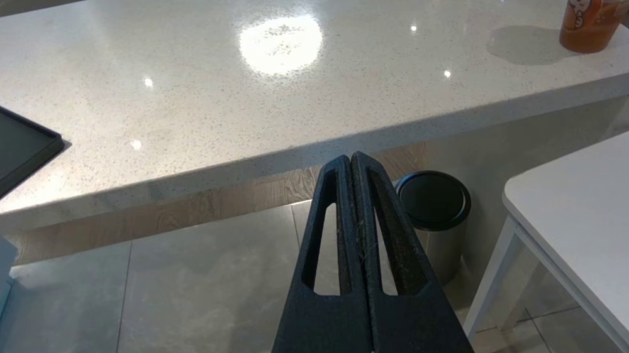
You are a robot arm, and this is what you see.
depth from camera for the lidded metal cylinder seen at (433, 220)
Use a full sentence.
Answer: From where the picture was taken, the lidded metal cylinder seen at (433, 220) is about 101 cm away.
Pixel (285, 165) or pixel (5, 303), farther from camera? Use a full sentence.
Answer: Between pixel (285, 165) and pixel (5, 303), the one lying at greater depth is pixel (5, 303).
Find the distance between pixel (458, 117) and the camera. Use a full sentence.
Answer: From the lens, pixel (458, 117) is about 49 cm away.
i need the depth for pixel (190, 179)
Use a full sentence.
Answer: The camera sees pixel (190, 179) at a depth of 48 cm.
